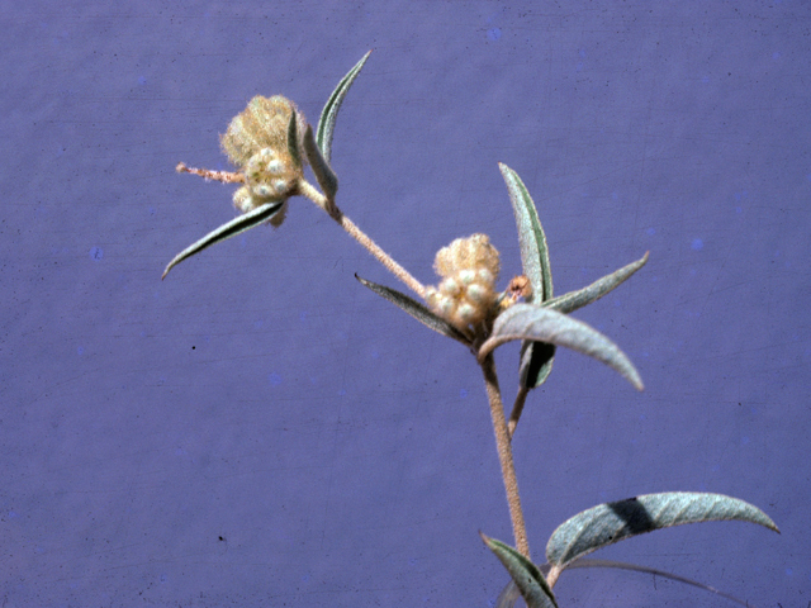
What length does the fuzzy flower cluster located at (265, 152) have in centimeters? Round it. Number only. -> 2
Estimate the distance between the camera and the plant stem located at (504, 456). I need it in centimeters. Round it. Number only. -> 20
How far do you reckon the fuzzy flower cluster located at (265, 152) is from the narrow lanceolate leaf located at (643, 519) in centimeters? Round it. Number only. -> 9
